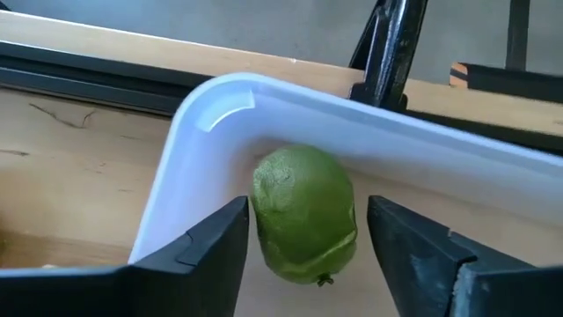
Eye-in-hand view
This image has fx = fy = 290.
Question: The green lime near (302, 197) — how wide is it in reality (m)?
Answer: Around 0.035 m.

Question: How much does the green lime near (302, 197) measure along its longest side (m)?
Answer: Around 0.050 m.

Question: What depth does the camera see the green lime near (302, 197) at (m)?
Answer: Around 0.099 m.

